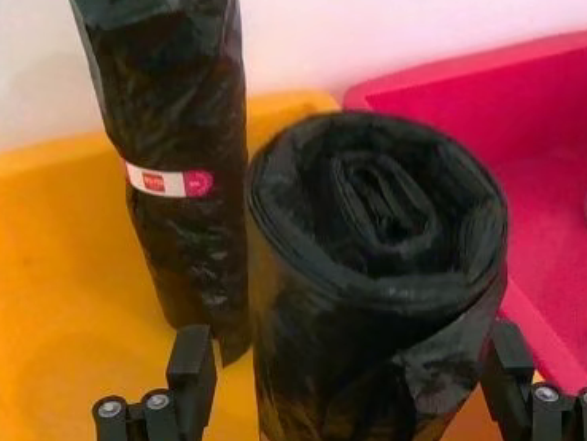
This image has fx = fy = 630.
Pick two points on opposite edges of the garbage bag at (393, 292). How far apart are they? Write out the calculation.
Physical size ≈ 4.3 cm
Edge pixels: (252, 295), (503, 290)
Size in the image = √((503 - 252)² + (295 - 290)²) = 251 px
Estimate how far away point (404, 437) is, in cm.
12.1
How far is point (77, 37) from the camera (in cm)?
25.2
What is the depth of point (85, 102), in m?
0.273
